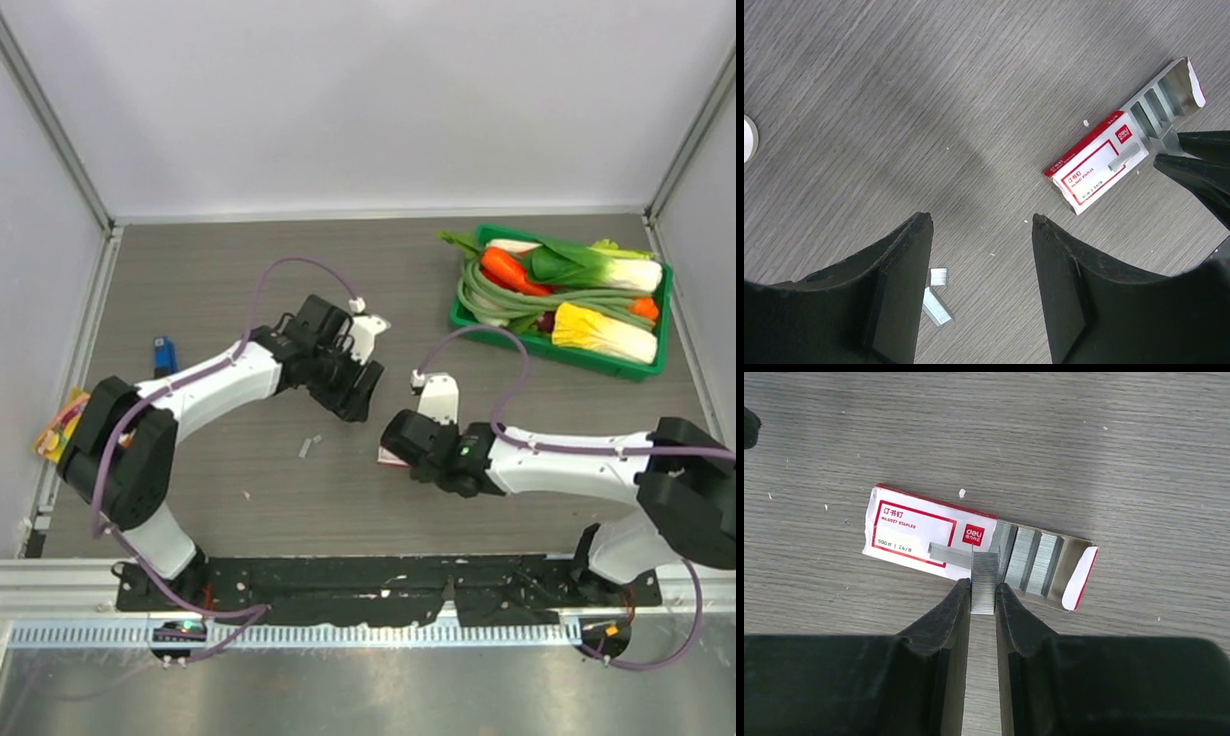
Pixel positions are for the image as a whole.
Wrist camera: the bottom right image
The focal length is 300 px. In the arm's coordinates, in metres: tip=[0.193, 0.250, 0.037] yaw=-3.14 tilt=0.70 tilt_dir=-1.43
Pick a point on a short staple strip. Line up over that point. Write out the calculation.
Short staple strip: pixel (984, 571)
Going straight down, the gripper lands at: (982, 589)
Offset right in the image: about 0.002 m
Offset up in the image: about 0.012 m
Image right, in the arm's axes = (cos(yaw), sin(yaw)) = (cos(-3.14), sin(-3.14)) = (-1.000, -0.002)
Image up, in the arm's axes = (-sin(yaw), cos(yaw)) = (0.002, -1.000)
Move = offset right * image right + offset up * image up = 0.002 * (-1.000, -0.002) + 0.012 * (0.002, -1.000) = (-0.002, -0.012) m
Goal = tip + move = (0.193, 0.250) + (-0.002, -0.012) = (0.191, 0.238) m
Distance to move = sqrt((-0.002)^2 + (-0.012)^2) = 0.012 m
Lined up already (within 0.02 m)? 0.012 < 0.02, so yes
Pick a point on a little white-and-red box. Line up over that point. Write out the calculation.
Little white-and-red box: pixel (915, 527)
Going straight down, the gripper lands at: (982, 589)
Offset right in the image: about -0.037 m
Offset up in the image: about 0.029 m
Image right, in the arm's axes = (cos(yaw), sin(yaw)) = (cos(-3.14), sin(-3.14)) = (-1.000, -0.002)
Image up, in the arm's axes = (-sin(yaw), cos(yaw)) = (0.002, -1.000)
Move = offset right * image right + offset up * image up = -0.037 * (-1.000, -0.002) + 0.029 * (0.002, -1.000) = (0.037, -0.029) m
Goal = tip + move = (0.193, 0.250) + (0.037, -0.029) = (0.230, 0.221) m
Distance to move = sqrt(0.037^2 + (-0.029)^2) = 0.047 m
Lined up already (within 0.02 m)? 0.047 >= 0.02, so no
